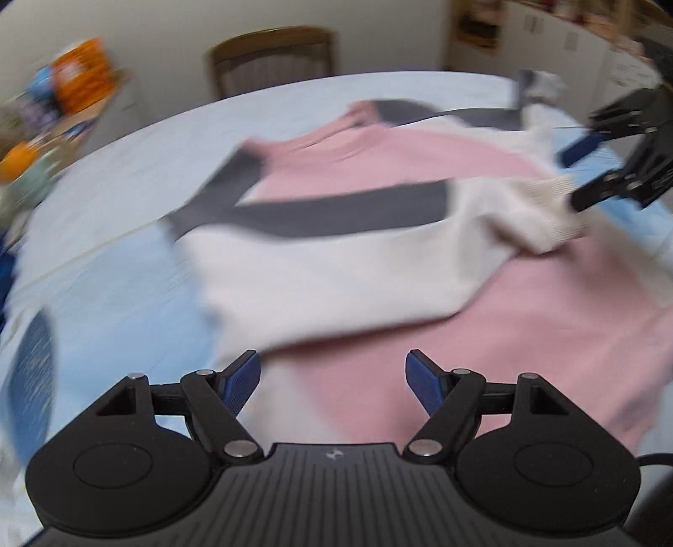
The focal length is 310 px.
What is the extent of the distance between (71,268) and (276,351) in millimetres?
304

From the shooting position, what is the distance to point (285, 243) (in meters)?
0.249

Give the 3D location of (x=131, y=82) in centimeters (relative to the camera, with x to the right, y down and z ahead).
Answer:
(-70.0, -67.3, 74.6)

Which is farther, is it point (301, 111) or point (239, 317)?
point (301, 111)

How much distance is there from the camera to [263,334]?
0.635ft

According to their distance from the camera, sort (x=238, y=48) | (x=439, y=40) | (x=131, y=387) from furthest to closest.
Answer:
(x=439, y=40) → (x=238, y=48) → (x=131, y=387)

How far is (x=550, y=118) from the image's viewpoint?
457mm

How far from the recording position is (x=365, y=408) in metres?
0.173

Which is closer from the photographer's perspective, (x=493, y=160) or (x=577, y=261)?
(x=577, y=261)

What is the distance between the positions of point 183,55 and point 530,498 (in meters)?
1.208

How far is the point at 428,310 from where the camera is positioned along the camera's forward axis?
0.198 m

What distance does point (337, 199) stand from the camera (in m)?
0.285

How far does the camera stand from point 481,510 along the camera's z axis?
0.040 metres

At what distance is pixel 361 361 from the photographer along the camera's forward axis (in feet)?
0.624

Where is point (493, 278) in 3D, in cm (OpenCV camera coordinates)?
(12.0, 0.0, 21.8)

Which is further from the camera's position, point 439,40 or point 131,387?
point 439,40

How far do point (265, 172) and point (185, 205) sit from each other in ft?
0.322

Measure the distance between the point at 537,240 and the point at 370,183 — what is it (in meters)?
0.174

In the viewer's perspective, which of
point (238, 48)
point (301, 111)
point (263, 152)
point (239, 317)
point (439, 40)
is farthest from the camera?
point (439, 40)

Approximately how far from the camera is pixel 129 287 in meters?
0.264

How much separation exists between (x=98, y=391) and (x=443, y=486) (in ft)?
0.920

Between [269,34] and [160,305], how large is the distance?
1.010m

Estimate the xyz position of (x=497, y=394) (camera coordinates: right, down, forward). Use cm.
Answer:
(5.3, 3.8, 8.8)
